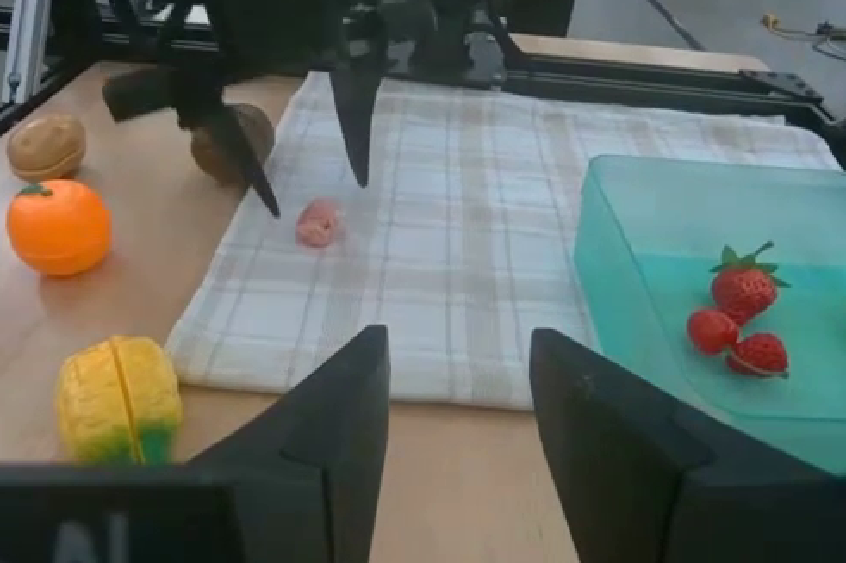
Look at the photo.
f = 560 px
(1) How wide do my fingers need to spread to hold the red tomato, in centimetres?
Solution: 2.2
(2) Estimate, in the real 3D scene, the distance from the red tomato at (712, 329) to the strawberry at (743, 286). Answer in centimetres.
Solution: 3.9
